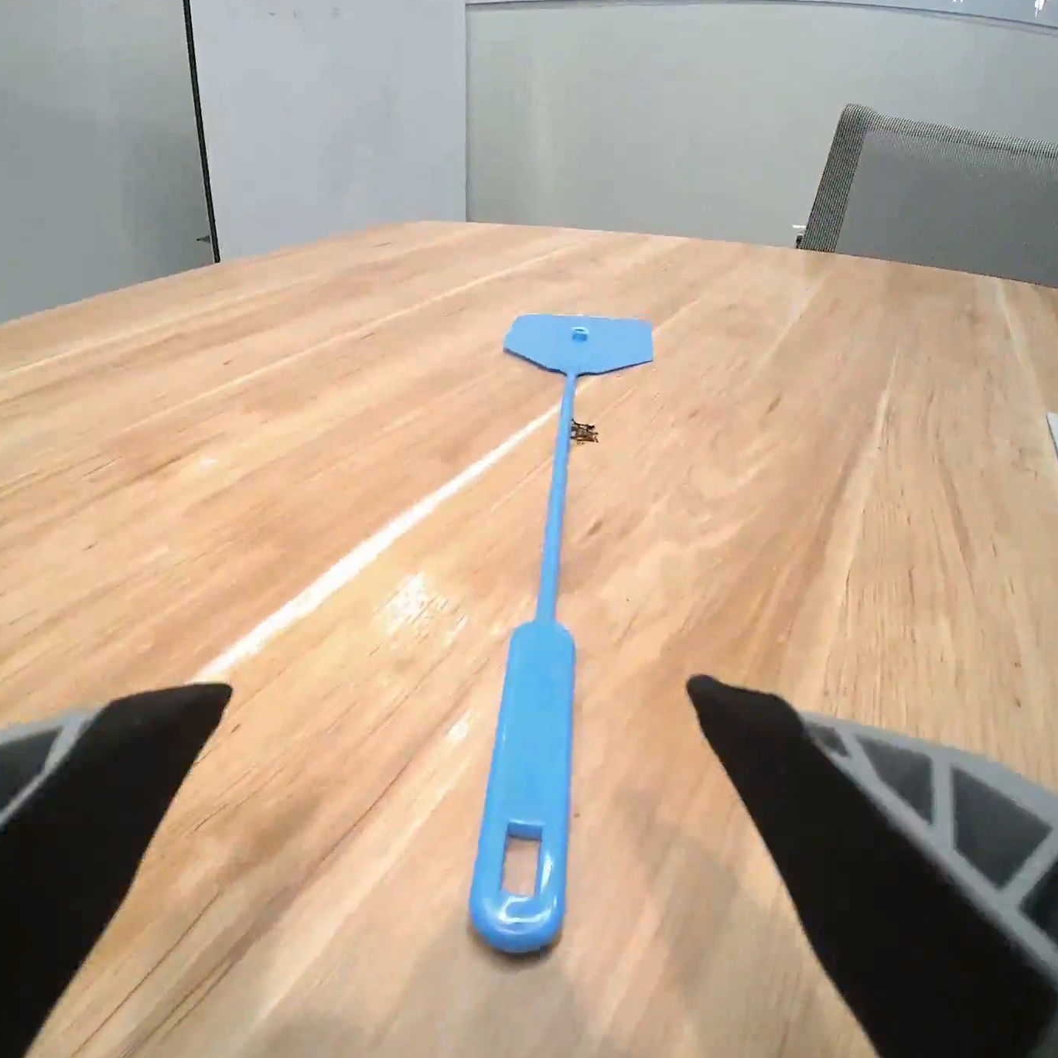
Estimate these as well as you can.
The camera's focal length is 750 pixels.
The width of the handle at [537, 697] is 21 mm.
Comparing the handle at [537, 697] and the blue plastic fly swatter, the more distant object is the blue plastic fly swatter.
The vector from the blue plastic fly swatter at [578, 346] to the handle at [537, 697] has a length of 351 mm.
